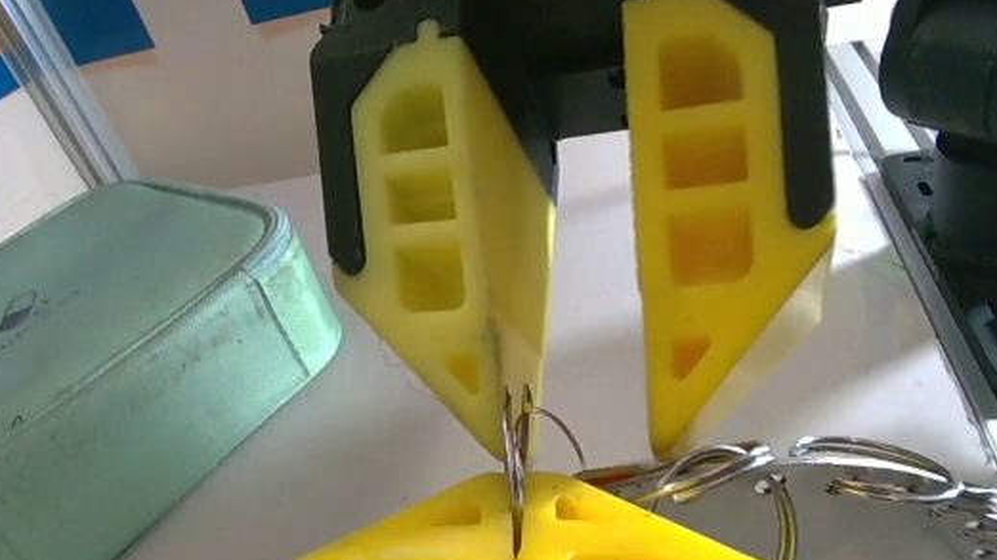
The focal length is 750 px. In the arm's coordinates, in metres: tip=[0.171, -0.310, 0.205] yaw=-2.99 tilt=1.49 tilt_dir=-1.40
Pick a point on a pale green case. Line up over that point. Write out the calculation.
Pale green case: pixel (92, 362)
Spot straight below the gripper: below the picture
Offset right in the picture: about -0.236 m
Offset up in the picture: about 0.212 m
Picture right, in the arm's axes = (cos(yaw), sin(yaw)) = (cos(-2.99), sin(-2.99)) = (-0.989, -0.151)
Picture up, in the arm's axes = (-sin(yaw), cos(yaw)) = (0.151, -0.989)
Move = offset right * picture right + offset up * picture up = -0.236 * (-0.989, -0.151) + 0.212 * (0.151, -0.989) = (0.265, -0.174) m
Goal = tip + move = (0.171, -0.310) + (0.265, -0.174) = (0.436, -0.484) m
Distance to move = sqrt(0.265^2 + (-0.174)^2) = 0.317 m
Lined up before moving (within 0.02 m)? 0.317 >= 0.02, so no
